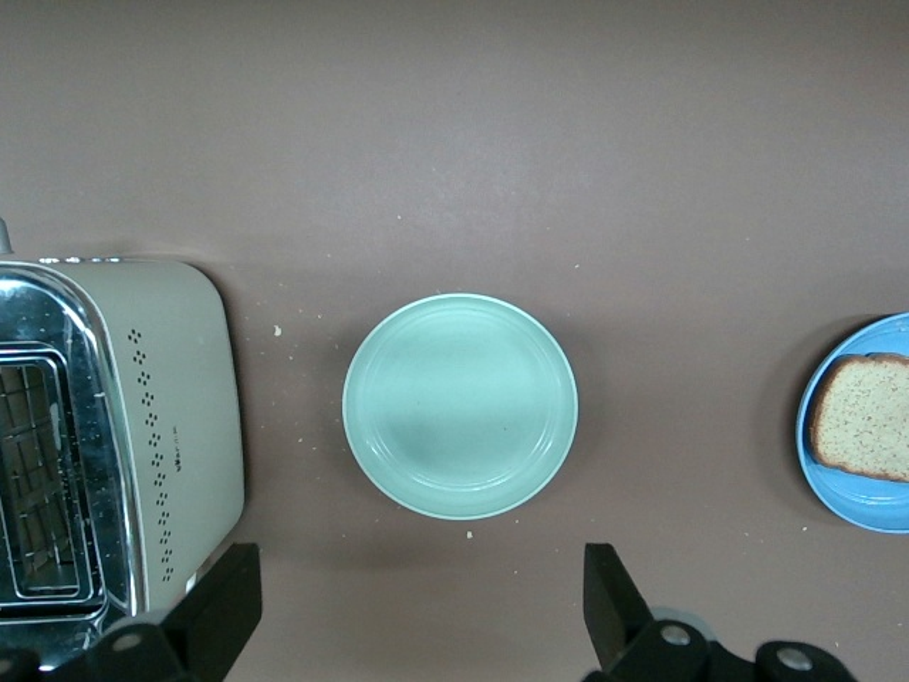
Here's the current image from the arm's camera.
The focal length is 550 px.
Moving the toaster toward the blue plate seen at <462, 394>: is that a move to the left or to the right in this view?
right
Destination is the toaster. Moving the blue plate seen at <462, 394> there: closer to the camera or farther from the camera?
closer
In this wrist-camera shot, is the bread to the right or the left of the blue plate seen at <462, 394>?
right
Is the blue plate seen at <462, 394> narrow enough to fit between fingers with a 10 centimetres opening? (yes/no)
no
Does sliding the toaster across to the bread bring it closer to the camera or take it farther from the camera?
farther
